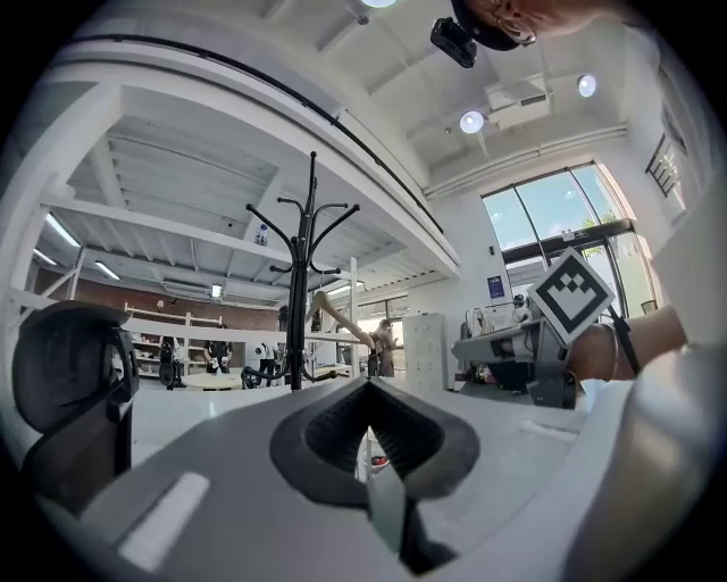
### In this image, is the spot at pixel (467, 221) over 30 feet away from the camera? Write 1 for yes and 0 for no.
0

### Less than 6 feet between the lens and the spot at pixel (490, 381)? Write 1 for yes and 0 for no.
0

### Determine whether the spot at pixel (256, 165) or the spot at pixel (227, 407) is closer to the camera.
The spot at pixel (227, 407)

